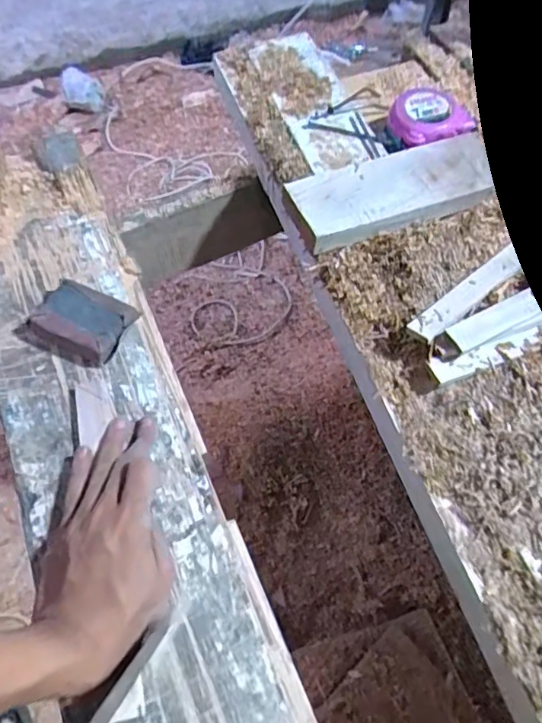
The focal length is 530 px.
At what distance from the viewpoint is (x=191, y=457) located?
0.40 metres

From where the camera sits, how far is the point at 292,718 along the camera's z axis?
31.3cm

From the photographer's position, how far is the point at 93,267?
486mm

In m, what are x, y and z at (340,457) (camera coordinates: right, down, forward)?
(0.112, 0.153, 0.844)

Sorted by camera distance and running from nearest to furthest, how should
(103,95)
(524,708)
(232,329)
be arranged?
(524,708)
(232,329)
(103,95)

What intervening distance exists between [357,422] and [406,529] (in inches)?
7.36

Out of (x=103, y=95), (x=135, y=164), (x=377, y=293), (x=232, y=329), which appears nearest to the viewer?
(x=377, y=293)

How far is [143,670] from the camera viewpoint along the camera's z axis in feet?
1.04

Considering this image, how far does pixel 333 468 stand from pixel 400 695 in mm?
315

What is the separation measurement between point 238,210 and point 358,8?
1.55 m

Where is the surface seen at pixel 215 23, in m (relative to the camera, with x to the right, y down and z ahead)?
(-0.192, -1.158, 1.806)

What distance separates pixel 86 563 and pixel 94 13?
1950mm

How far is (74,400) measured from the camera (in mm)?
408

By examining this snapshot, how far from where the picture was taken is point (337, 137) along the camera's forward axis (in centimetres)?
58.1

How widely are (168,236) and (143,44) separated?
1.50m

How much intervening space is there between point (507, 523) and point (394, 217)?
0.926 feet

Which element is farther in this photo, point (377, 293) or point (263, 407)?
point (263, 407)

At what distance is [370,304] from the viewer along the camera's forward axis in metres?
0.47

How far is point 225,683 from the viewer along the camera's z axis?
0.32 m

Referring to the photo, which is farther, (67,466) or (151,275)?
(151,275)

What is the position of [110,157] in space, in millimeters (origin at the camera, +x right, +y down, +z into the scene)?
(-457, -581, 1503)

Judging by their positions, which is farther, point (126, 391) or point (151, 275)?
point (151, 275)

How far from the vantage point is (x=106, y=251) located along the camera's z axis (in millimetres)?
499
